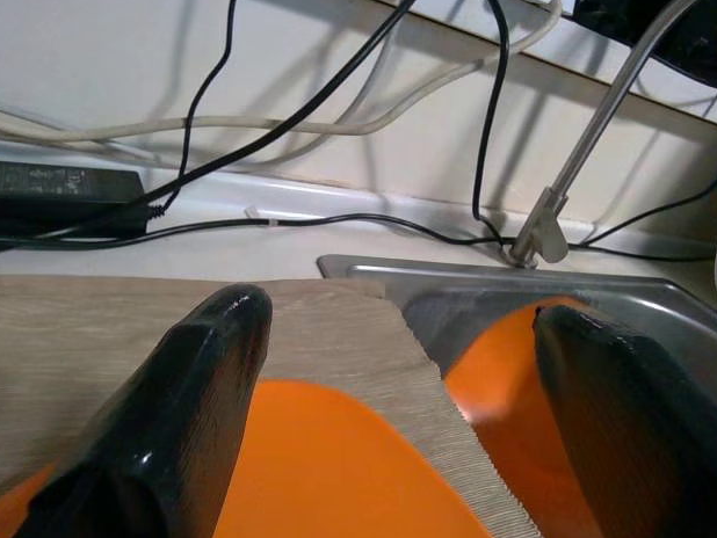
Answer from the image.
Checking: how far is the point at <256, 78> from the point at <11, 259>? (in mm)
220 mm
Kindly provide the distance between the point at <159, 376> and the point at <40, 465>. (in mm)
177 mm
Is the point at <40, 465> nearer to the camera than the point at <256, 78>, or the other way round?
the point at <40, 465>
